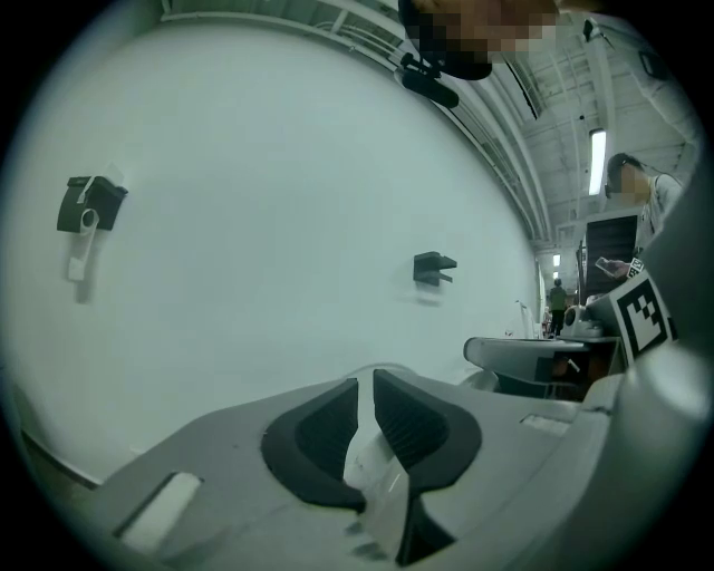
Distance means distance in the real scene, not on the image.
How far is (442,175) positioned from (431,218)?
0.373 meters

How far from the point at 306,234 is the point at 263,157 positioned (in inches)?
10.50

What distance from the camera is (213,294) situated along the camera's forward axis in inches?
12.18

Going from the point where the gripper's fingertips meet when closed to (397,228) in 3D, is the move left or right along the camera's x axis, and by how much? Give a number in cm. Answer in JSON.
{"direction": "right", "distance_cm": 12.6}

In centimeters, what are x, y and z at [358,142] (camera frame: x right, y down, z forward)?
(-1.0, -56.0, 53.6)

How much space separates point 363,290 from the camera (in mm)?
506

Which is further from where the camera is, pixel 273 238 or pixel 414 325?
pixel 414 325

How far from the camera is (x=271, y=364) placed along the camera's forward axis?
0.362 m

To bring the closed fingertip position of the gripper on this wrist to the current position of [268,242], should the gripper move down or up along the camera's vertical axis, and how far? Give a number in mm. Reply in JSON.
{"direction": "up", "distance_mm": 161}

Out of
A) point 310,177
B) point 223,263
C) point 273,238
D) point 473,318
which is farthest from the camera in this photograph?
point 473,318

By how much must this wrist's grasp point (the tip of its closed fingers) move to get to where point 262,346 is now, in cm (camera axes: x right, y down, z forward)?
(-24.3, 9.1, 24.6)

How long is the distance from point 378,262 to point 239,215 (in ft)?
1.375

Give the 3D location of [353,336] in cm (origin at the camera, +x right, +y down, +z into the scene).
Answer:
(-2.4, 14.7, 47.9)

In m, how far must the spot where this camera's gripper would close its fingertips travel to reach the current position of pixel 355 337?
0.386

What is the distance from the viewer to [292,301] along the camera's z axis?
0.402m

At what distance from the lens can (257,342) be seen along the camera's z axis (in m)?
0.350

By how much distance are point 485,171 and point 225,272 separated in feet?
7.488

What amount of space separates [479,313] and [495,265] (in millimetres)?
520

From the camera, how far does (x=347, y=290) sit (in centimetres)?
48.0

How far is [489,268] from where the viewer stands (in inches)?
40.63

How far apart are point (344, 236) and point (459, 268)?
2.108 feet

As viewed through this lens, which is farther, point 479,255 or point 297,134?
point 479,255

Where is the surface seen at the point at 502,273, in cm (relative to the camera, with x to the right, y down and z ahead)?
(121.8, -10.7, 120.3)

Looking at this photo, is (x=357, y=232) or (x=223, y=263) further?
(x=357, y=232)

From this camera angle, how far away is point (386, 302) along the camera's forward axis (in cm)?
54.7

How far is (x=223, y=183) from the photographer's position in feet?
1.043

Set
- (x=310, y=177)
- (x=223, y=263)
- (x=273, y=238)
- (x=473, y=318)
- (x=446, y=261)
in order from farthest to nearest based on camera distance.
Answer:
(x=473, y=318), (x=446, y=261), (x=310, y=177), (x=273, y=238), (x=223, y=263)
